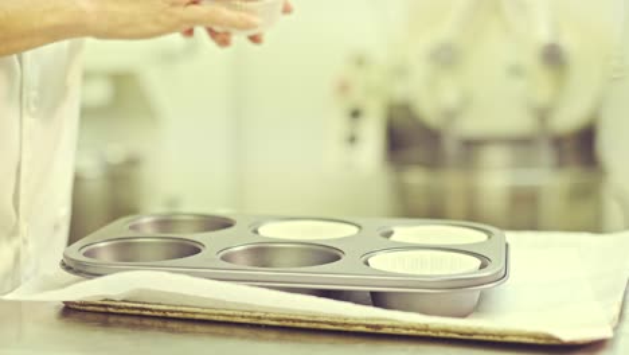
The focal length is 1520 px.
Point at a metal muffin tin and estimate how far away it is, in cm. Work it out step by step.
Pixel: (292, 258)
Edges: (70, 246), (506, 274)
Apparent size = √((506 - 70)² + (274 - 246)²) = 437 px
Physical size ≈ 26.5 cm
Distance = focal length · physical size / apparent size = 1520 · 26.5 / 437 = 92.2 cm
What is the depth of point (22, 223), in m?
1.049
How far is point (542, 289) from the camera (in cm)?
91.0
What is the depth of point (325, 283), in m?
0.857
